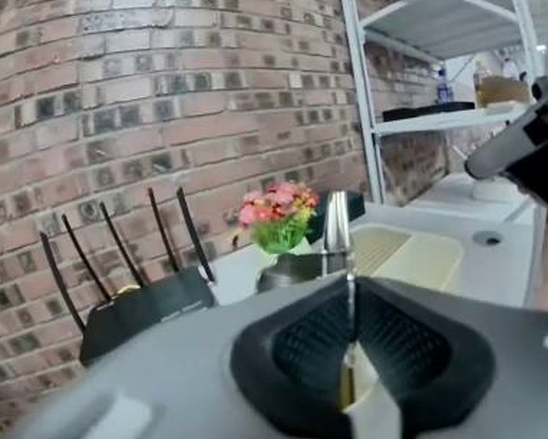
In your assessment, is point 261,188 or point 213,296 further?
point 261,188

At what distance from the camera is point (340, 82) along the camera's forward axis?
0.643 meters

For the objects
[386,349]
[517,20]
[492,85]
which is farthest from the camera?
[492,85]

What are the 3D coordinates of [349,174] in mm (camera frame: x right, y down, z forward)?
(273, -163, 748)

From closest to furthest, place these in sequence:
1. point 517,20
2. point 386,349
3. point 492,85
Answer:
point 386,349, point 517,20, point 492,85

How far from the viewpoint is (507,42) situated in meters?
0.423

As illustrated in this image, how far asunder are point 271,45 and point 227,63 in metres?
0.154

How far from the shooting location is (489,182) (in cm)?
60.6

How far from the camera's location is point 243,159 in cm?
57.6

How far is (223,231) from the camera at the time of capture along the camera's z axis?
594 mm

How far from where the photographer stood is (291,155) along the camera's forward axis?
631mm

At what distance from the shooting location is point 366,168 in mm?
784

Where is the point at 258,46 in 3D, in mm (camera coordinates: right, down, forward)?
(-73, -478, 506)

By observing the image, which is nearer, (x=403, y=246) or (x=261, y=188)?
(x=403, y=246)

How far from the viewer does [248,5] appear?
1.489 ft

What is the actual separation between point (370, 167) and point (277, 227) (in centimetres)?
54.2

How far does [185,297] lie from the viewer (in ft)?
1.261

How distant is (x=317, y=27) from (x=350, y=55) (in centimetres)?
17.3

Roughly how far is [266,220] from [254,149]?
301 mm

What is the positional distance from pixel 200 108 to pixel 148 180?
206 millimetres

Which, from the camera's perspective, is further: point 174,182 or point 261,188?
point 261,188

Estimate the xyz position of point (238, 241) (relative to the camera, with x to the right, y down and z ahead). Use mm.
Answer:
(-95, 60, 615)

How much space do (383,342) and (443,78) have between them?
3.315 feet
